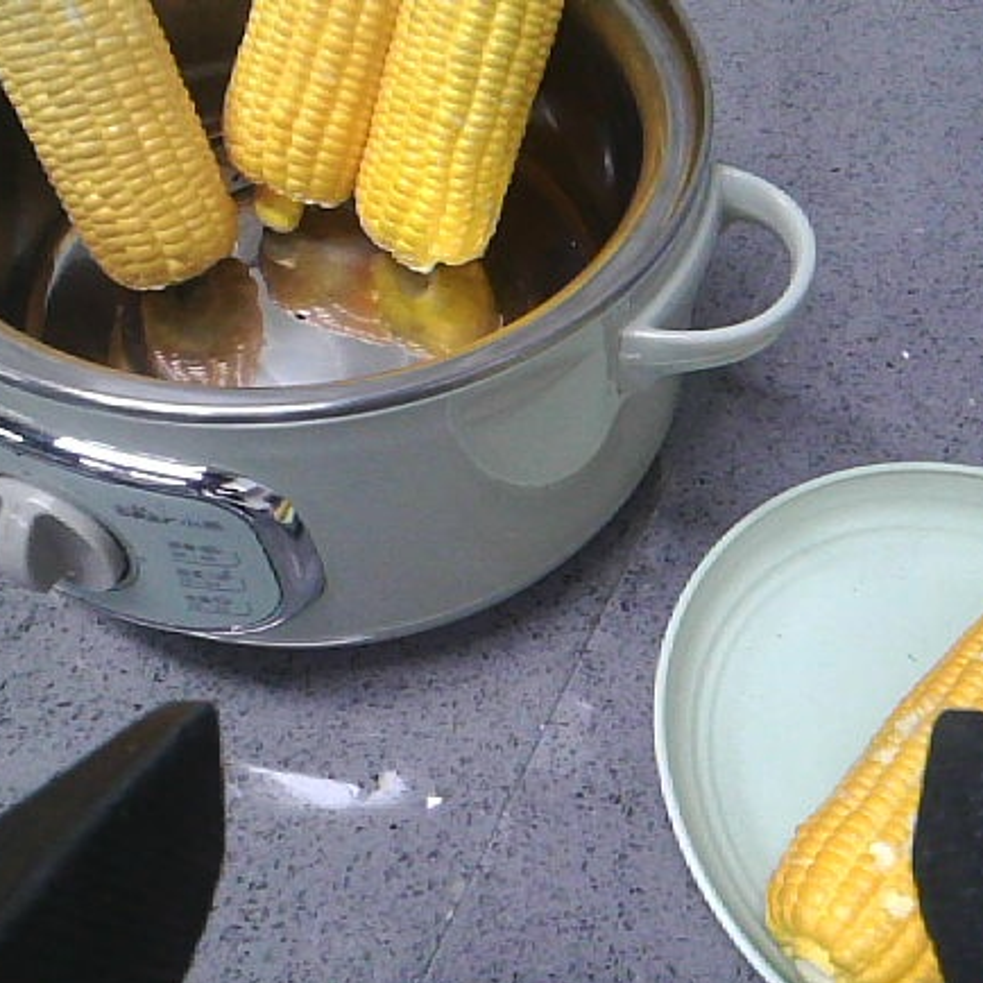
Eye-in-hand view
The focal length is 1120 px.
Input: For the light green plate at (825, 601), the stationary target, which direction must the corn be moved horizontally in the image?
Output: right
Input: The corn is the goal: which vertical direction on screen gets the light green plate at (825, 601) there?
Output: up
